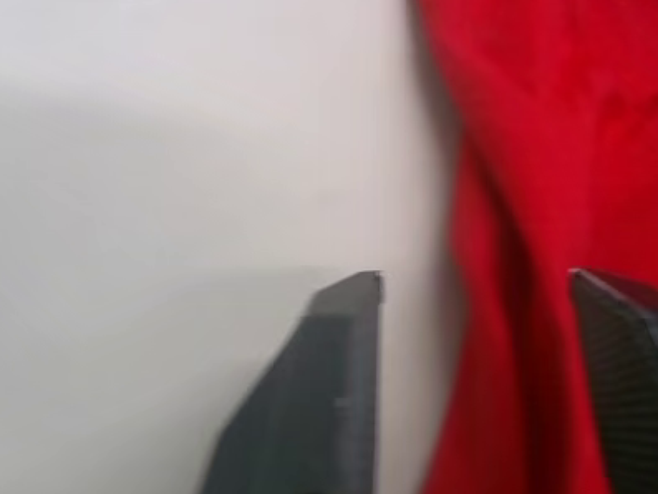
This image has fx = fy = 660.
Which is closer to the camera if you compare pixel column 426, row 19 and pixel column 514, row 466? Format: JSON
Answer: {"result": "pixel column 514, row 466"}
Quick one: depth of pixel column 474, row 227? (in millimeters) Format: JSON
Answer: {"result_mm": 115}
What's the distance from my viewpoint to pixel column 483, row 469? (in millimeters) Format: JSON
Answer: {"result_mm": 97}
